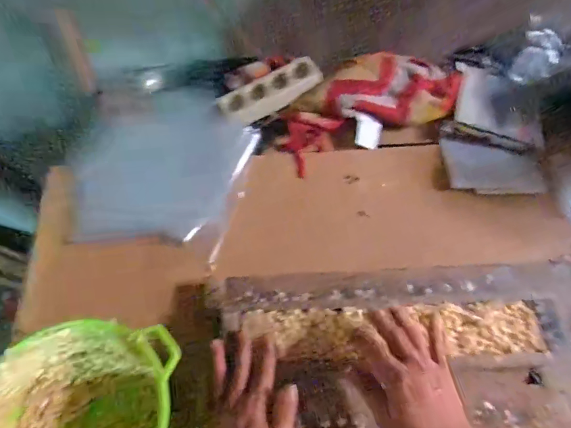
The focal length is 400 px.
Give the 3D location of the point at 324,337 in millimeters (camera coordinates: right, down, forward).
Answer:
(47, 153, 488)

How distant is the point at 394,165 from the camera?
691 mm

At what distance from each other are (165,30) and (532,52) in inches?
26.59

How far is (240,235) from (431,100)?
0.418 meters

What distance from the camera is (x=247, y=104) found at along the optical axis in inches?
27.92

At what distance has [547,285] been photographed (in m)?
0.543

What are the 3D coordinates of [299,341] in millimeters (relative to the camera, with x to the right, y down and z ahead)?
(17, 155, 483)

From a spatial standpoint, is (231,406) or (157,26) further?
(157,26)

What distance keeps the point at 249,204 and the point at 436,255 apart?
0.305 meters

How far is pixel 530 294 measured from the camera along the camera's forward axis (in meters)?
0.528

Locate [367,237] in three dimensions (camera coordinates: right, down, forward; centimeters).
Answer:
(12.8, 3.8, 62.0)

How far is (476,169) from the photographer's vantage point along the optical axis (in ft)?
2.177

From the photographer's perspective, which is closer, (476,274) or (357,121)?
(476,274)

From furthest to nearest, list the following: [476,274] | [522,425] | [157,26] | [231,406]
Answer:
[157,26]
[476,274]
[522,425]
[231,406]

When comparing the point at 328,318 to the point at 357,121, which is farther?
the point at 357,121

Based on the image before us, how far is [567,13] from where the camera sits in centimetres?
71.7

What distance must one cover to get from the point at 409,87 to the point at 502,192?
23.9cm

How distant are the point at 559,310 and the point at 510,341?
0.098 meters

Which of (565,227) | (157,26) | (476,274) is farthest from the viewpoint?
(157,26)

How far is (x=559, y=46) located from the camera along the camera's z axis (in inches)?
28.26

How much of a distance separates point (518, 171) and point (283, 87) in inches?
16.77

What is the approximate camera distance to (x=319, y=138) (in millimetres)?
703

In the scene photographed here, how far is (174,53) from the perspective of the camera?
0.736m
